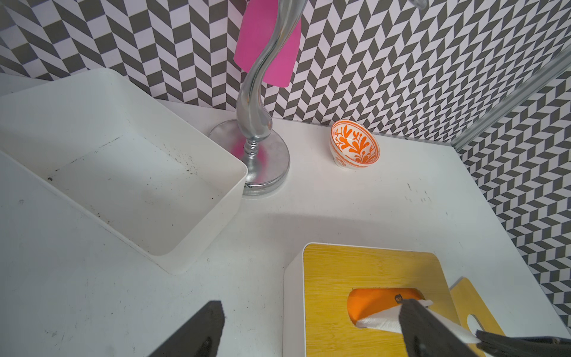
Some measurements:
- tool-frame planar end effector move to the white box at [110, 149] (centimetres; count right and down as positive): -29.0, -0.7
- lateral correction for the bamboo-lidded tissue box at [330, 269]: right
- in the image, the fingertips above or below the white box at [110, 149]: below
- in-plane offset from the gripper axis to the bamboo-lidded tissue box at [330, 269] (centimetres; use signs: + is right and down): 3.1, 9.0
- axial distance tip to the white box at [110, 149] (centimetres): 23.2
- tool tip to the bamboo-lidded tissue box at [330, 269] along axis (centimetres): 10.6
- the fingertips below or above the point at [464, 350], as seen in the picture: above
